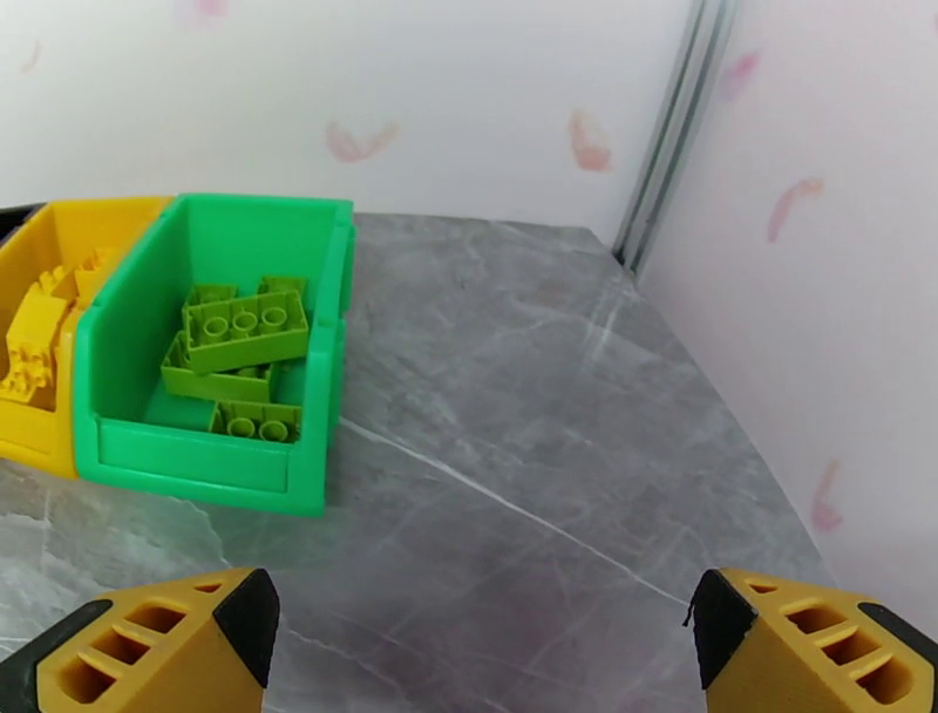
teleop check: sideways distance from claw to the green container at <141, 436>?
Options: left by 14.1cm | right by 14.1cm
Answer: left by 14.1cm
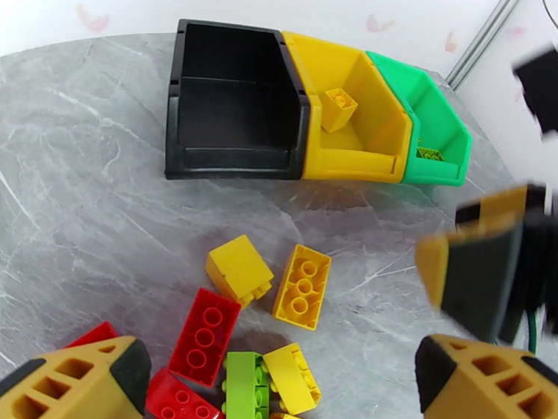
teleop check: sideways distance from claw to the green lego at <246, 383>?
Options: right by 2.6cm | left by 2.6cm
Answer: left by 2.6cm
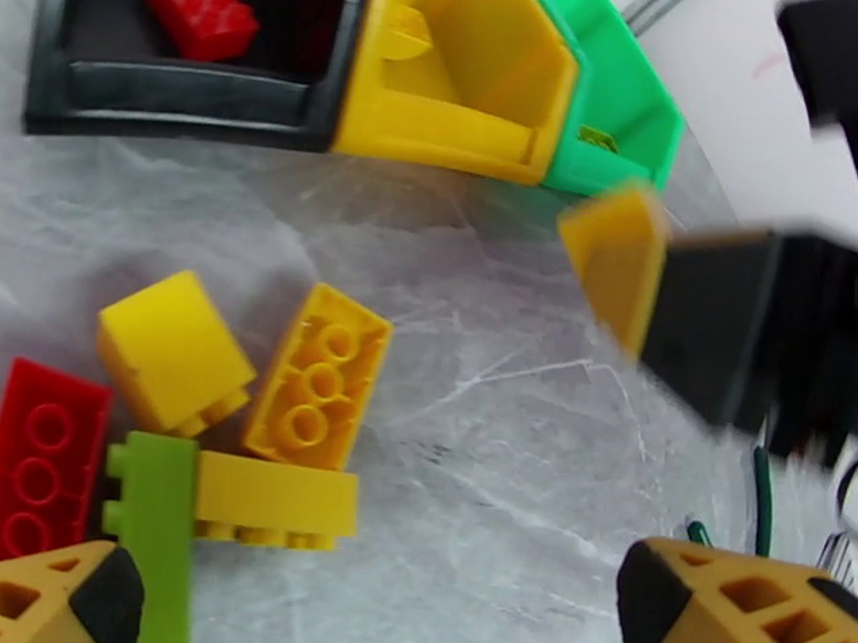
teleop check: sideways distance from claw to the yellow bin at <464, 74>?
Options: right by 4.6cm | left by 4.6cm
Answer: right by 4.6cm
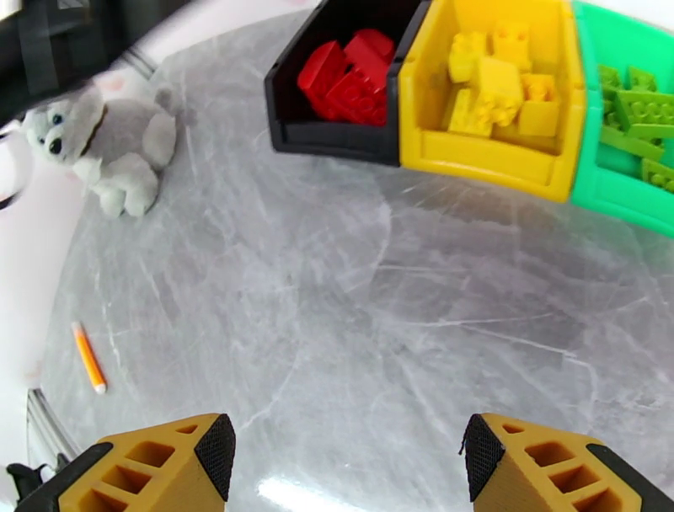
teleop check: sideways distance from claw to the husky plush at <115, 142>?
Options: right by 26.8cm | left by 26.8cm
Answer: left by 26.8cm
